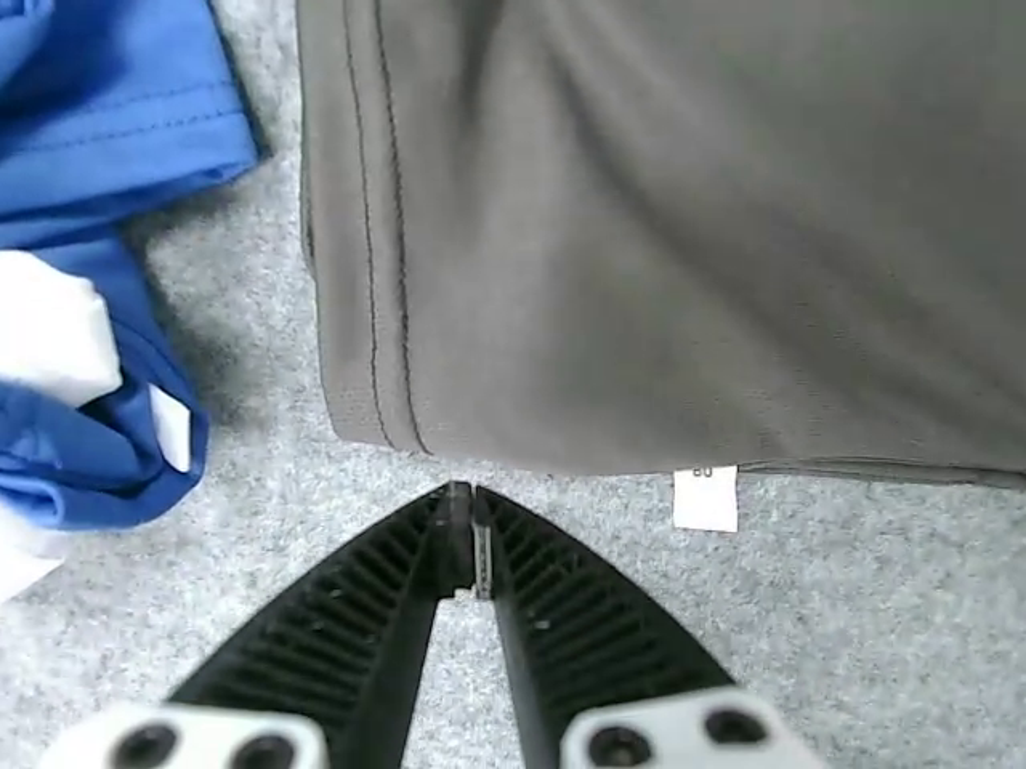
Estimate the width of the small white tag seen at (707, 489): is it above 34 mm? -> No.
Which 3D move takes the small white tag seen at (707, 489) to the blue cloth seen at (122, 120), stated as camera left/right, up/down and forward/back distances? Use mm. -> Left: 128 mm / up: 80 mm / back: 36 mm.
